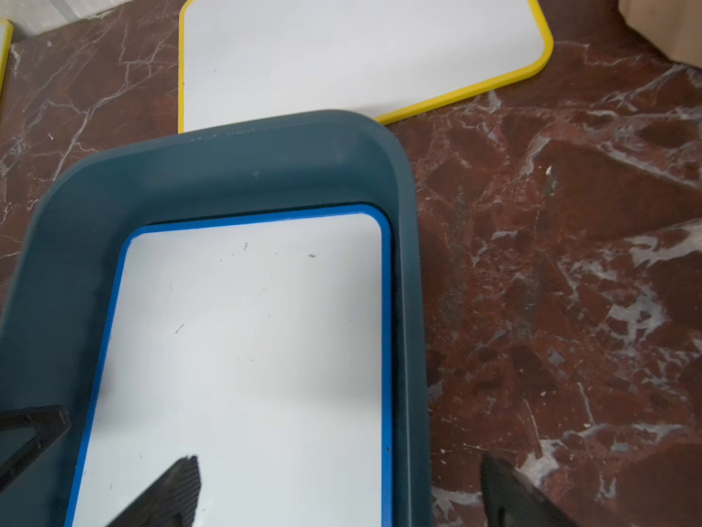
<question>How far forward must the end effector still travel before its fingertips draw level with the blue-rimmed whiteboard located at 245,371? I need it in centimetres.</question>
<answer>For the fingertips to be even with the blue-rimmed whiteboard located at 245,371, the arm must advance 9.8 cm.</answer>
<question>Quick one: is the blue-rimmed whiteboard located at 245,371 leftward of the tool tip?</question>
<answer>Yes</answer>
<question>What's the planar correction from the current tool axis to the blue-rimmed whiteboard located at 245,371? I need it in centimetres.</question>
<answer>The in-plane displacement from the gripper axis to the blue-rimmed whiteboard located at 245,371 amounts to 6.0 cm to the left and 4.8 cm down.</answer>
